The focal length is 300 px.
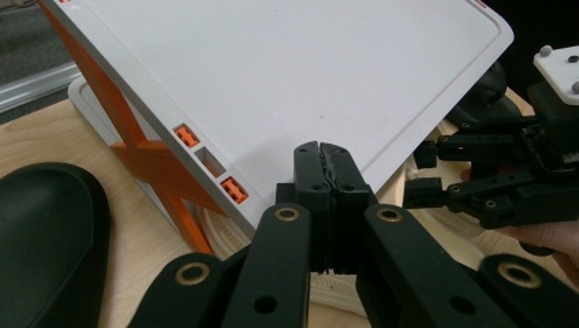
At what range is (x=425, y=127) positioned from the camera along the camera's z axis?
144 mm

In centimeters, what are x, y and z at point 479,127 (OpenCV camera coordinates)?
(15.2, -2.9, 23.4)

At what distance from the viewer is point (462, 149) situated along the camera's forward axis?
0.233m

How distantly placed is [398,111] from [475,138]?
0.398 feet

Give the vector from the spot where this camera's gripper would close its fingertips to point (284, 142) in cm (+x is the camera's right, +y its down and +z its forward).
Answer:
(-1.2, -1.1, 0.9)

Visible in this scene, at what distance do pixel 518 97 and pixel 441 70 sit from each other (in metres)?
0.432

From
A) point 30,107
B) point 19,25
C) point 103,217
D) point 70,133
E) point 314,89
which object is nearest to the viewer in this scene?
point 314,89

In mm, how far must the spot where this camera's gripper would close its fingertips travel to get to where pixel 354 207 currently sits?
35

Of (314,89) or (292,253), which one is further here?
(314,89)

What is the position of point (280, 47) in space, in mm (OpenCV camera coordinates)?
(-4, -57, 144)

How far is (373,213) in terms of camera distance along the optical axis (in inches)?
2.93

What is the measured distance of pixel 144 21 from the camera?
12.8 centimetres

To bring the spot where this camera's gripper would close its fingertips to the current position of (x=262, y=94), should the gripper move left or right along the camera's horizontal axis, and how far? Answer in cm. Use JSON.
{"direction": "left", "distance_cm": 2.1}

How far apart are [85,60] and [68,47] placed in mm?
18

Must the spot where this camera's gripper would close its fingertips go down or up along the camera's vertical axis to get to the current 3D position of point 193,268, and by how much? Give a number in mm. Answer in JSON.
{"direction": "down", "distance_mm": 19}

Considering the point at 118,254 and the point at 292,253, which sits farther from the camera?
the point at 118,254

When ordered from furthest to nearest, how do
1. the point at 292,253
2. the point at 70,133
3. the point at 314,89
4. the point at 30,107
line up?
the point at 30,107, the point at 70,133, the point at 314,89, the point at 292,253

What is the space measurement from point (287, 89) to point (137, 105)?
0.062 meters

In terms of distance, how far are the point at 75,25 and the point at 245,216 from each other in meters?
0.101

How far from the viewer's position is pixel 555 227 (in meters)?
0.195

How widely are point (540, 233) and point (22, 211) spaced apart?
36.2 cm

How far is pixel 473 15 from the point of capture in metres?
0.209

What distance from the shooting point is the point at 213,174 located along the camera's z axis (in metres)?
0.107

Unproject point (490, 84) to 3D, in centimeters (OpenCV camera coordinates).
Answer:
(26.4, -10.5, 38.5)

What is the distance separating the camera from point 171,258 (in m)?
0.242

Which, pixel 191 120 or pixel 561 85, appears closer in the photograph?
pixel 191 120

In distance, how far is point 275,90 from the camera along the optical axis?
0.431ft
